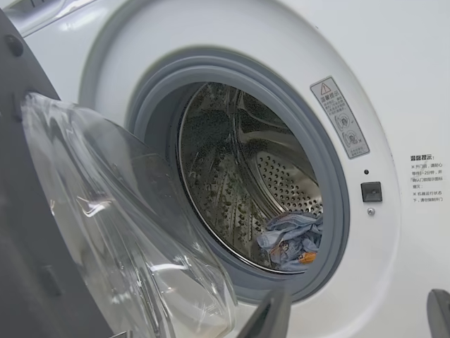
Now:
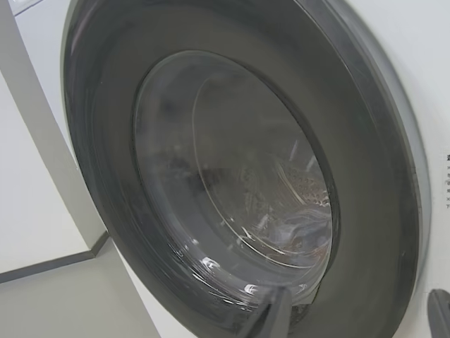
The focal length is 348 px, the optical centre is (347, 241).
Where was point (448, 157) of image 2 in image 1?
[412, 158]
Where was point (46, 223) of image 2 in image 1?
hidden
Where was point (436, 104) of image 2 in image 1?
[398, 113]
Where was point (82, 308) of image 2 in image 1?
hidden
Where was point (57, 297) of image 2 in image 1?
hidden
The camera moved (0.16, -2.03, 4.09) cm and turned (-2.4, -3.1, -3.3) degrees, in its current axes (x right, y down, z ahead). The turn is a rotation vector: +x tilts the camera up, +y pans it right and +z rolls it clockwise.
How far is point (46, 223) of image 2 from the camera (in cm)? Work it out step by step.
In image 1: hidden, so can't triangulate
Depth ≈ 144.9 cm
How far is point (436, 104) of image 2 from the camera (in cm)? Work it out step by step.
In image 1: (398, 113)
Lens distortion: small
Corrected for the turn = (398, 113) rotated by (2.4, 3.1, 3.3) degrees = (426, 99)
Shift in x = 426 - 436 = -10 px
Pixels from centre = 426 - 347 = 79 px
Depth = (focal length · move right - pixels from centre · move ahead) / shift = (348 · 0.16 - 79 · 4.09) / (-10) = (55.68 - 323.11) / (-10) = -267.43 / (-10) = 26.7 cm
